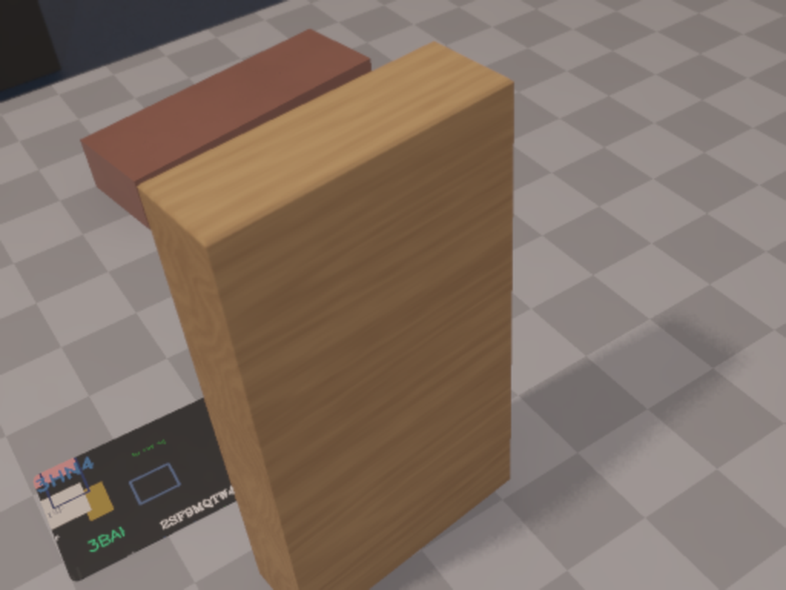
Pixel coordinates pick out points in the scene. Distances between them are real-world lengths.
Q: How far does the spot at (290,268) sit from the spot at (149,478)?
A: 7.0 inches.
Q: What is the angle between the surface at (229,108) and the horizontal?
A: 0 deg.
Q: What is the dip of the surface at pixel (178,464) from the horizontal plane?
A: 0 deg.
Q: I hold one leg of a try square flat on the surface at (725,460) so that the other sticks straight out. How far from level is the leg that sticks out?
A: 90 deg.
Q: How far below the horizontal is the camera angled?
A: 43 deg.
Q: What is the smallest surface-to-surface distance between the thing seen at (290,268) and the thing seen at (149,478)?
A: 1.1 inches.
